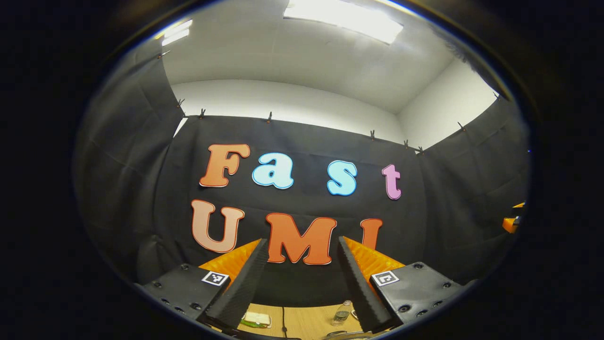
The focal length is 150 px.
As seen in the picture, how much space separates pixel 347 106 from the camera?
2020 millimetres

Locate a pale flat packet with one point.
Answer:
(257, 319)

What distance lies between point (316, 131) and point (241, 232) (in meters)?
0.803

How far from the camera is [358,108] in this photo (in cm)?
205.7

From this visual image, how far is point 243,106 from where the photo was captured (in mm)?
1640

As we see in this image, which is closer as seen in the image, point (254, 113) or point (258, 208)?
point (258, 208)

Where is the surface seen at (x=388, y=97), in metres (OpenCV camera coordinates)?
(1.480, -1.439, 1.992)

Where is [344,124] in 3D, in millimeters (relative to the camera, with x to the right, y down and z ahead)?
(561, -700, 1843)

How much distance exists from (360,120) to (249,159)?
5.891 ft

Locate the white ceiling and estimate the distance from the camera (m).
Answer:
[306, 61], 1.581 m

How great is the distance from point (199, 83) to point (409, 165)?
3.151m

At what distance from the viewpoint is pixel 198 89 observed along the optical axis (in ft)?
5.366

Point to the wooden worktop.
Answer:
(302, 321)

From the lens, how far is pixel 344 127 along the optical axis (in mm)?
1824

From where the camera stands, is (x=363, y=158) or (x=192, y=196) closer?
(x=192, y=196)

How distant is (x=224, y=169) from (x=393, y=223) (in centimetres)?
105.3

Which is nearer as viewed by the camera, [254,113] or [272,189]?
[272,189]

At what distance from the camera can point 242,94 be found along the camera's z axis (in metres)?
1.724

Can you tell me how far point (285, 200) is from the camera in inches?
28.96

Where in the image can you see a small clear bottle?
[342, 313]

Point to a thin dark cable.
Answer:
[283, 327]

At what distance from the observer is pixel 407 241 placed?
71.0 centimetres
